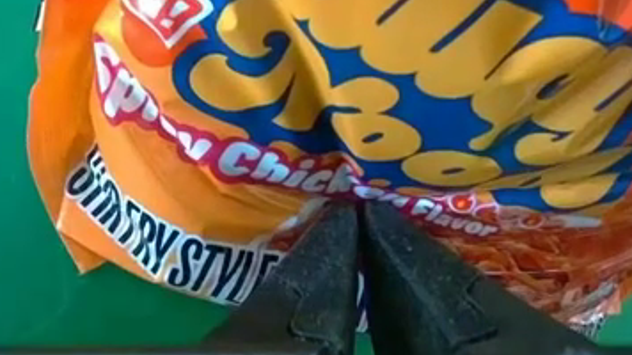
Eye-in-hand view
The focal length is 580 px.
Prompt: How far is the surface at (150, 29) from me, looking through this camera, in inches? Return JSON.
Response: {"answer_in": 2.7}

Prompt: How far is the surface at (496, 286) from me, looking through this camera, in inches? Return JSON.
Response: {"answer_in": 2.9}

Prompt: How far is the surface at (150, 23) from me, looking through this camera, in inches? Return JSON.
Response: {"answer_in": 2.7}

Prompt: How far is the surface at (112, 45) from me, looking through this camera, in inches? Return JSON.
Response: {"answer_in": 3.0}

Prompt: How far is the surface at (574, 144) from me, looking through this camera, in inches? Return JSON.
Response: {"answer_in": 3.0}

